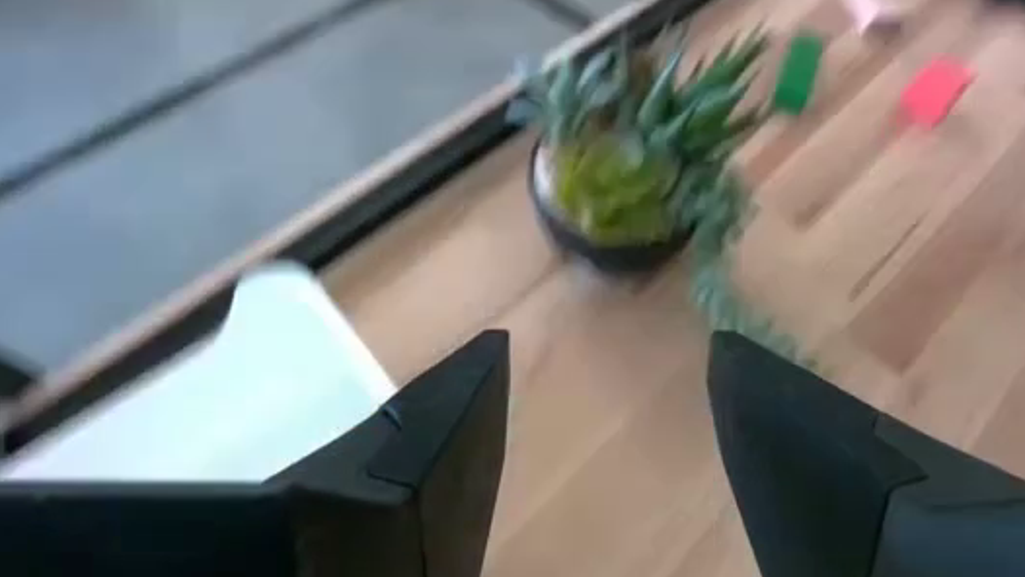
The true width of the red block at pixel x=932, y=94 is 33 mm.
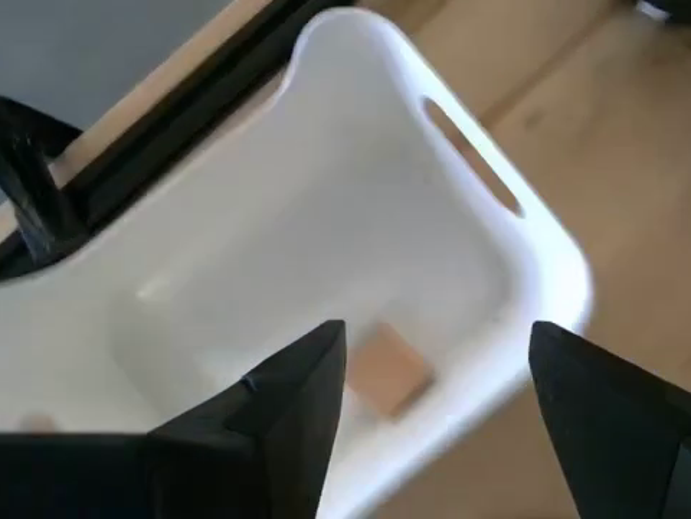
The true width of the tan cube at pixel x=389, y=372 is 35 mm.
